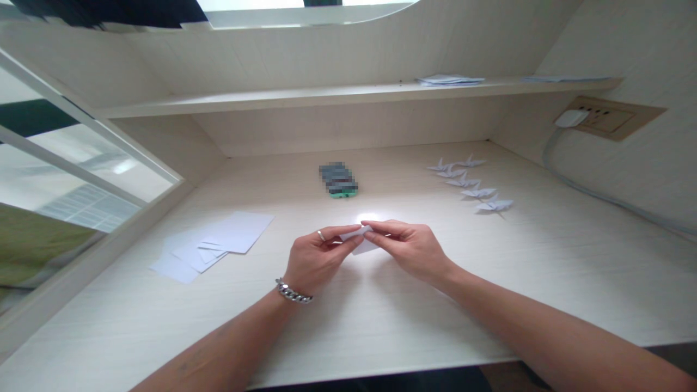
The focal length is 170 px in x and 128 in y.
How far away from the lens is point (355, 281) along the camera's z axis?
26.0cm

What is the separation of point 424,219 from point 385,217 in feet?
0.265

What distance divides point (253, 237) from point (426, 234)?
30.7cm

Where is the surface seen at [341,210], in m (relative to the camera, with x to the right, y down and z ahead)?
(-0.032, 0.040, 0.381)

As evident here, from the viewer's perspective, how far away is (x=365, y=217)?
1.196 ft

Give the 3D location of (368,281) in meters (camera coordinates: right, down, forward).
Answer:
(0.020, 0.169, 0.257)

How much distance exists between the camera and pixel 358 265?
0.907 ft

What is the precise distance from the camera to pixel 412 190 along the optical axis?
42.3cm

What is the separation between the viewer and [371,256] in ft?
0.938

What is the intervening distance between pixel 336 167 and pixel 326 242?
31.6 centimetres

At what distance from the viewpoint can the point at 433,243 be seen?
0.683 ft

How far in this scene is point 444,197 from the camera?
15.74 inches

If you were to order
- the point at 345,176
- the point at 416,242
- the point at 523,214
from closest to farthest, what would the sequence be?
1. the point at 416,242
2. the point at 523,214
3. the point at 345,176

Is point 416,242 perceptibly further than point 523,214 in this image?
No

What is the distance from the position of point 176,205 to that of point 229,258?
0.267 m

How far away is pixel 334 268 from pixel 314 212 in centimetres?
19.5

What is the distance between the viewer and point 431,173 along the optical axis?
18.35 inches

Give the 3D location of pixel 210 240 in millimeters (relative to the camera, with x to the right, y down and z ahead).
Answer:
(-272, 109, 323)

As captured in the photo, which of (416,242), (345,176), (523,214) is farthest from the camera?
(345,176)

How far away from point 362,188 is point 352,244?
23.6cm

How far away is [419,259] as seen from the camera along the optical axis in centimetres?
20.0

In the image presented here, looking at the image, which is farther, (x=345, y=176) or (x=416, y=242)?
(x=345, y=176)
